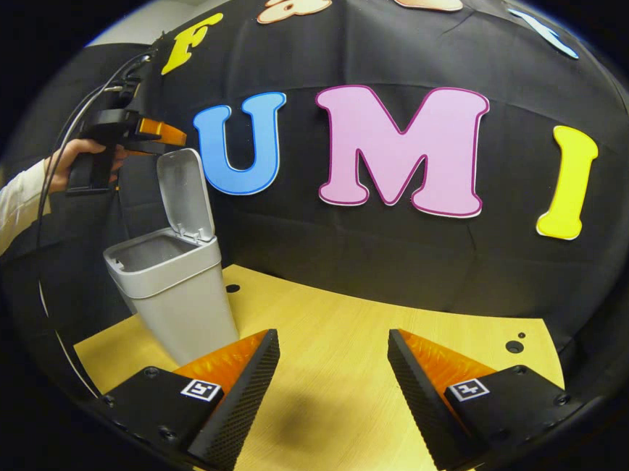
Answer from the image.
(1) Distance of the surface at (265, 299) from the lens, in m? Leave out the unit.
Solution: 0.639
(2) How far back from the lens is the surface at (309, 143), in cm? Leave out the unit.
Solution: 48.8
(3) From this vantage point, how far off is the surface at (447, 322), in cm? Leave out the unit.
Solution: 48.6
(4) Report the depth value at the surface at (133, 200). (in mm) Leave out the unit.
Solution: 740
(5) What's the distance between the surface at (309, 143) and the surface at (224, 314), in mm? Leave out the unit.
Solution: 455
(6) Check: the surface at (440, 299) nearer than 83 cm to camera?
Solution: yes
